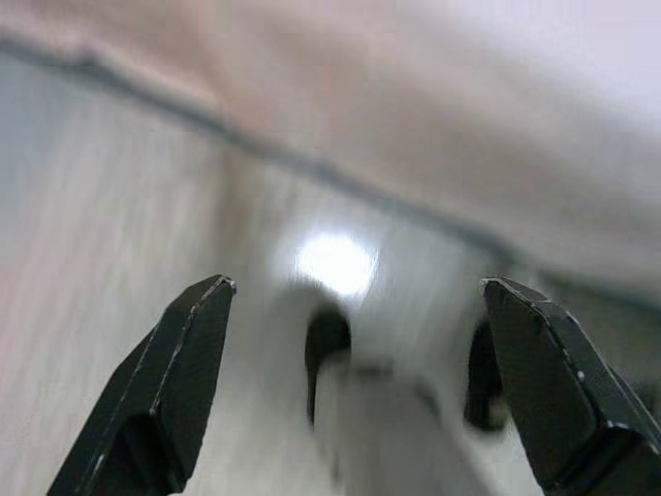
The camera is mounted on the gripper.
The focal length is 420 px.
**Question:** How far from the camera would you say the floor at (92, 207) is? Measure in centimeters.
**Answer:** Approx. 60.9 centimeters.

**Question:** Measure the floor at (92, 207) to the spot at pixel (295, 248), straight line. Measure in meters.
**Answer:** Approx. 0.302 meters.

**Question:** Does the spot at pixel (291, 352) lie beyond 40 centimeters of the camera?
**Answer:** Yes.

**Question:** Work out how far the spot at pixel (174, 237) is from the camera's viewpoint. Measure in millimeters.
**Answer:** Approx. 618 millimeters.

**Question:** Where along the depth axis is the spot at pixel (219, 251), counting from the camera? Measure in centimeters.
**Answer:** Approx. 62.4 centimeters.

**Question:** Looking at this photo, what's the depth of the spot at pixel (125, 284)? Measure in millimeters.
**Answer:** Approx. 615 millimeters.

